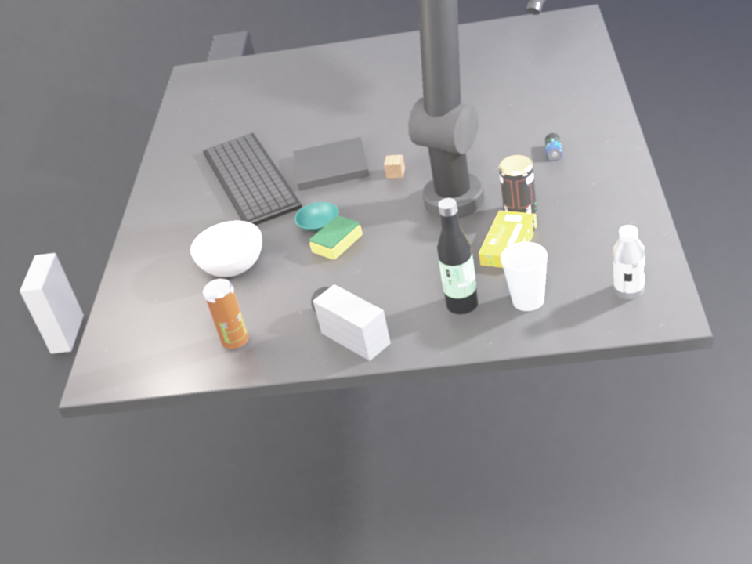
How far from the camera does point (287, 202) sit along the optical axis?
228.0 centimetres

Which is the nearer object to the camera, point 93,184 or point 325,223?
point 325,223

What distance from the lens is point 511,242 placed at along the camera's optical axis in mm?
2023

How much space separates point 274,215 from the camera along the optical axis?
2265mm

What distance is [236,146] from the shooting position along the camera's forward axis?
2.50m

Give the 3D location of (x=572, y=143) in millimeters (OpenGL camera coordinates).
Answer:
(431, 304, -2304)

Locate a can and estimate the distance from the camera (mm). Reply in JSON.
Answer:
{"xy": [225, 313], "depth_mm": 1904}

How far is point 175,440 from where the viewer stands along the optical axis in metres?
3.02

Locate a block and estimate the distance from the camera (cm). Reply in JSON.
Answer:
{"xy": [352, 322], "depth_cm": 184.4}

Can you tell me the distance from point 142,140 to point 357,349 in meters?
2.78

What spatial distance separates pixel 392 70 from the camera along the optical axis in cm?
269.6

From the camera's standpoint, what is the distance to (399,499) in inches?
107.23

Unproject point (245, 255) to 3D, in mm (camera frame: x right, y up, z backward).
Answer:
(-259, 52, -2082)

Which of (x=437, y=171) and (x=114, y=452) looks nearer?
(x=437, y=171)

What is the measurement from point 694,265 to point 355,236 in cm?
148.7

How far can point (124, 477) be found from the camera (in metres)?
2.94

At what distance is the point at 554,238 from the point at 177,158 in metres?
0.98

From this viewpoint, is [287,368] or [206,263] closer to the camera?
[287,368]

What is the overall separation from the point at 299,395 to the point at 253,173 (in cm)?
90.0
